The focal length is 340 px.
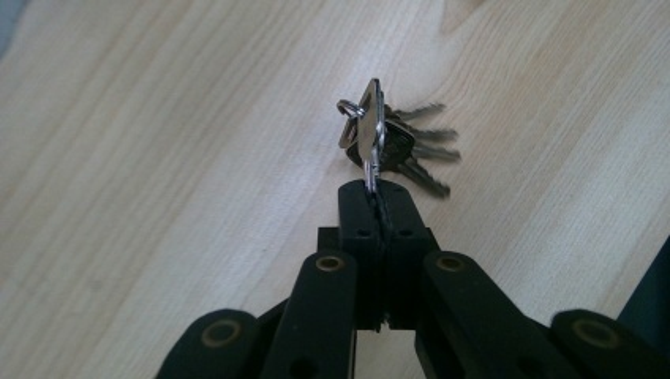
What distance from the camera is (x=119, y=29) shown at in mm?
165

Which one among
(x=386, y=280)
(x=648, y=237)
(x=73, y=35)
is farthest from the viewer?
(x=73, y=35)

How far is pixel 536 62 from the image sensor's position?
154 mm

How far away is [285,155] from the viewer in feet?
0.52

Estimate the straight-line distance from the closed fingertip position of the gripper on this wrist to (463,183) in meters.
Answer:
0.06

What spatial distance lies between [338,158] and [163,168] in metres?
0.08

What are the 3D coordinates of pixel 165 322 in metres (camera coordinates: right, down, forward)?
(-0.077, 0.060, 0.155)

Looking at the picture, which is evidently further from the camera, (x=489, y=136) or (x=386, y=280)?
(x=489, y=136)

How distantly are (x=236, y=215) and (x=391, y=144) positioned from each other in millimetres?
76

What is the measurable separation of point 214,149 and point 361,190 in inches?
3.14

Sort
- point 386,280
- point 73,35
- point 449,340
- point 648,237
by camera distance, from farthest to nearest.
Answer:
point 73,35 > point 648,237 > point 386,280 > point 449,340

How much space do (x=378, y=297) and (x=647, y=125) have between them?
0.15m

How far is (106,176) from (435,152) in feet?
0.50

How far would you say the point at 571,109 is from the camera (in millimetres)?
151

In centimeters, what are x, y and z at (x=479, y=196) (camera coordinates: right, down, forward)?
(6.4, 0.3, 15.1)

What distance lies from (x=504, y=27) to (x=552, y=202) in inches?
3.23

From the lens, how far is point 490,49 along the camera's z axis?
155 mm

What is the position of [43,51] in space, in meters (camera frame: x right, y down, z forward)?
(-0.143, -0.068, 0.167)

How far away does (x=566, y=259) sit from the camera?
14.7 centimetres

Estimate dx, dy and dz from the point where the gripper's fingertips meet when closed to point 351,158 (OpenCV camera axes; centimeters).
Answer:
(-0.2, -2.1, 4.0)

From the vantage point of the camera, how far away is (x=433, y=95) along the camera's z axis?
0.15 metres

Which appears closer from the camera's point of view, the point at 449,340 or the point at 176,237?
the point at 449,340

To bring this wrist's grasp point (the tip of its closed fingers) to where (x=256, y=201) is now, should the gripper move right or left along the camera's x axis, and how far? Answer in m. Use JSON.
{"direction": "left", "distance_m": 0.045}

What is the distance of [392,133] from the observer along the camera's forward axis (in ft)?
0.46

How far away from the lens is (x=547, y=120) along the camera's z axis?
0.15 m

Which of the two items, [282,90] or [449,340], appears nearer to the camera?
[449,340]

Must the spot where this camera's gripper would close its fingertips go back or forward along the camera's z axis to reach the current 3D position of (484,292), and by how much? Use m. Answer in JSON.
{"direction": "back", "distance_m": 0.050}
